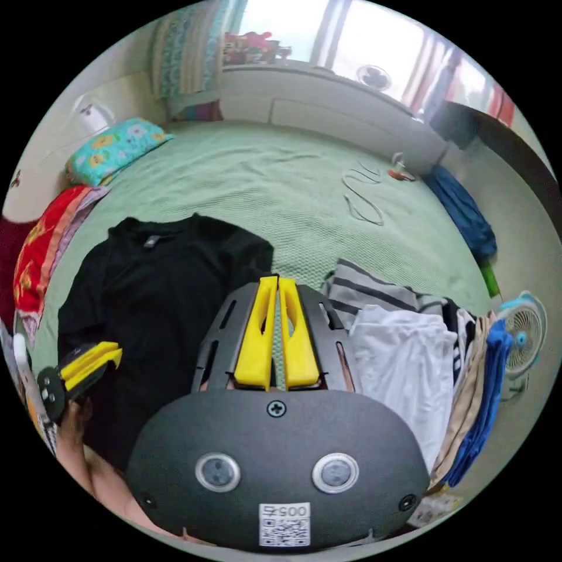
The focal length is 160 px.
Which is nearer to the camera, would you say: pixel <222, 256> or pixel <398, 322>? pixel <398, 322>
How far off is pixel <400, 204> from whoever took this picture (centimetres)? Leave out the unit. 44.6
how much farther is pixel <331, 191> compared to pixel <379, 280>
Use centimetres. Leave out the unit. 17.5
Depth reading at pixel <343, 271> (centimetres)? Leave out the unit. 21.8
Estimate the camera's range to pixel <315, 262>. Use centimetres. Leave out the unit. 26.5
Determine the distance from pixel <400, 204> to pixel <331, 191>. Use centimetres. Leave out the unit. 28.6
